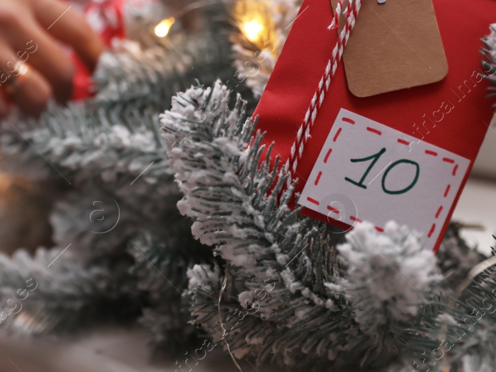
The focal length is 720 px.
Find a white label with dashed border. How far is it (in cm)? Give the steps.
Pixel: (383, 177)
Endpoints: (315, 164), (455, 192)
Apparent size = sqrt((455 - 315)^2 + (192 - 164)^2) = 143 px
Physical size ≈ 6.8 cm
Depth = focal length * physical size / apparent size = 720 * 6.8 / 143 = 34.2 cm
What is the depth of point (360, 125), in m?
0.347
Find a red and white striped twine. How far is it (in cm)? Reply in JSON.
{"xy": [345, 31], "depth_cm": 35.3}
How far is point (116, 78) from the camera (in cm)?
47.5
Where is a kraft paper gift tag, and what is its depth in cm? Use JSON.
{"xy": [392, 34], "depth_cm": 35.2}
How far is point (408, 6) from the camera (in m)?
0.355
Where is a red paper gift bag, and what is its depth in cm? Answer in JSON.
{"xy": [392, 124], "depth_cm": 34.6}
